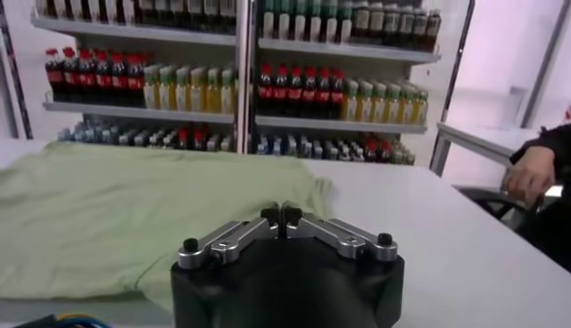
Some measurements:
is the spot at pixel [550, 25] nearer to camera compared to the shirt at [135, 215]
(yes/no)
no
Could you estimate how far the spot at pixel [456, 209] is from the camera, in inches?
19.6
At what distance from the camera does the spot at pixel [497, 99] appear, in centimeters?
214.1
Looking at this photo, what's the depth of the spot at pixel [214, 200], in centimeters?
46.6
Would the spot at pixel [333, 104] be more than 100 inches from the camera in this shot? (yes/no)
no
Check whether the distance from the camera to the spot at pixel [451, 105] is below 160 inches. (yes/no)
yes
